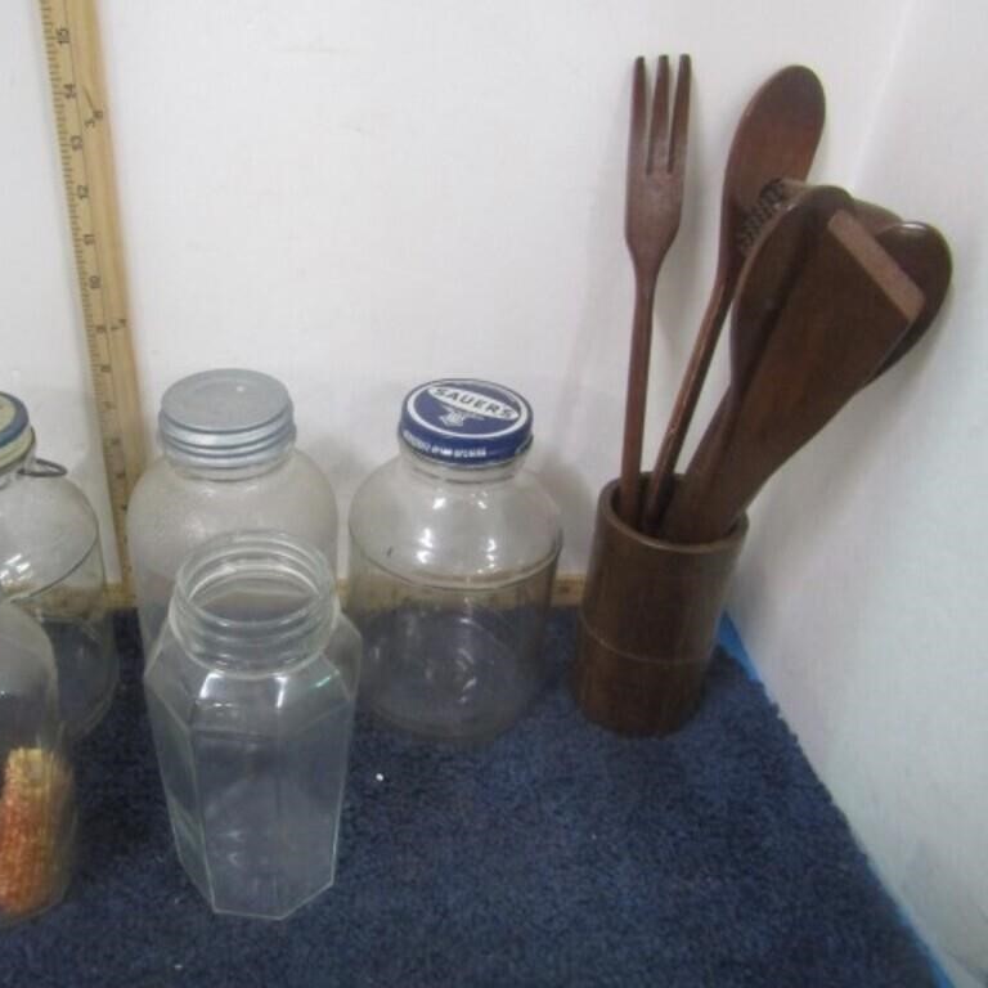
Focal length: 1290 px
Which one is more distant from the lens: the wooden cup holder at (x=649, y=622) or the wooden spatula at (x=799, y=375)? Answer in a sentence.
For the wooden cup holder at (x=649, y=622) versus the wooden spatula at (x=799, y=375), the deeper object is the wooden cup holder.
Estimate the distance between the camera and point (x=973, y=763). Give it in m. Tell me briefly.
From the lens, point (x=973, y=763) is about 0.623 meters away.
Roughly how far is the wooden cup holder at (x=649, y=622) from the wooden spatula at (x=799, y=375) in the actual scene? Give it in m. Answer in a sentence.
distance from the wooden cup holder at (x=649, y=622) to the wooden spatula at (x=799, y=375) is roughly 0.180 meters
Estimate the distance between the camera and the wooden spoon at (x=748, y=173). Give it in m. Answer in a sentence.
Measured from the camera, the wooden spoon at (x=748, y=173) is 0.687 meters away.
Tell me the distance from the viewpoint to the wooden fork at (x=647, y=241). Give it in m. Answer in a sentence.
The wooden fork at (x=647, y=241) appears at a camera distance of 0.703 meters.
